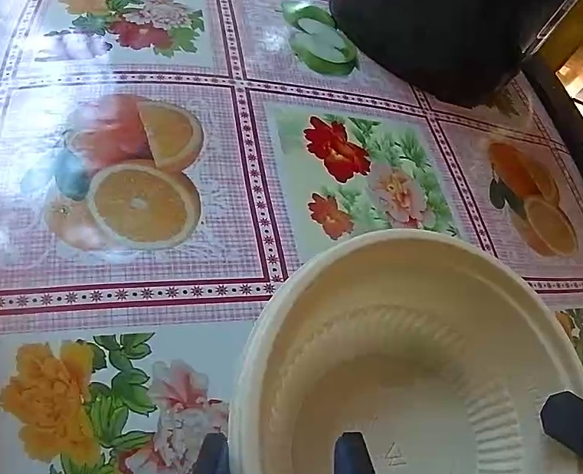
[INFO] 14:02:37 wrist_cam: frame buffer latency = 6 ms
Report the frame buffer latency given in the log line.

The frame buffer latency is 6 ms.

Let me know the depth of the surface at (322,210).

Depth: 21.8 centimetres.

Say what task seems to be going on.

The gripper seems to be handling or reaching for a cream-coloured bowl on a table.

I'd like to know the distance between the surface at (519,388) and the floral oilcloth worktop at (122,298).

Roughly 16.3 centimetres in a straight line.

Can you tell how far the floral oilcloth worktop at (122,298) is from the camera?

Maybe 16.6 centimetres.

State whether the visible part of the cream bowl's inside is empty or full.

It looks empty.

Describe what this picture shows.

A cream-coloured plastic bowl sits on a shiny tablecloth printed with fruit and flowers, with a dark rounded object at the top and black gripper tips at the bottom edge.

